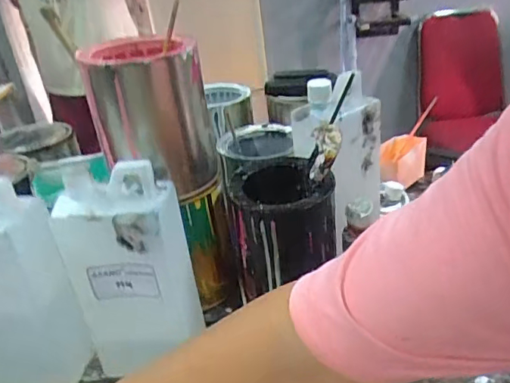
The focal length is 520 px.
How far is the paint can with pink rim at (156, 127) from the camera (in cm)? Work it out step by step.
Endpoints: (147, 37), (180, 200)
Real size ≈ 16.1 cm
Apparent size = √((180 - 147)² + (200 - 37)²) = 166 px
Depth = focal length · real size / apparent size = 520 · 16.1 / 166 = 50.4 cm
